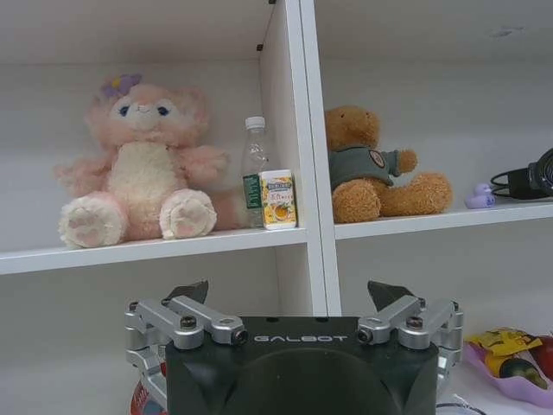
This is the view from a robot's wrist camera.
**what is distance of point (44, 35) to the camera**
About 50.9cm

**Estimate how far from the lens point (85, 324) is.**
About 59.3cm

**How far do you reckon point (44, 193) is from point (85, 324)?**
About 24.2cm

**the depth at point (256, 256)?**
About 65.2cm

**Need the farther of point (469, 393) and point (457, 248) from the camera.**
Point (457, 248)

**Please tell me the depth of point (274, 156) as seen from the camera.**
About 53.8cm

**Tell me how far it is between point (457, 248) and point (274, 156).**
About 47.5cm

